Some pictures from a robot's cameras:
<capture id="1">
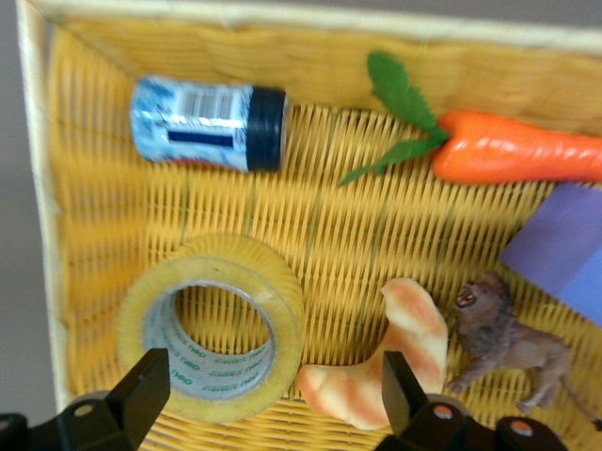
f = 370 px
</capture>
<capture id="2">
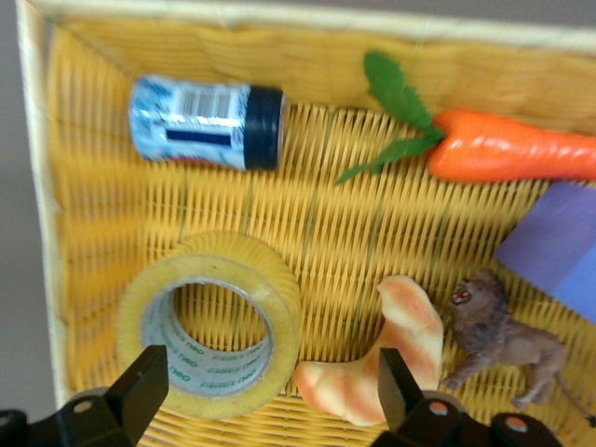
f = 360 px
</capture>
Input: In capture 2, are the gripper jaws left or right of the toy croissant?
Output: left
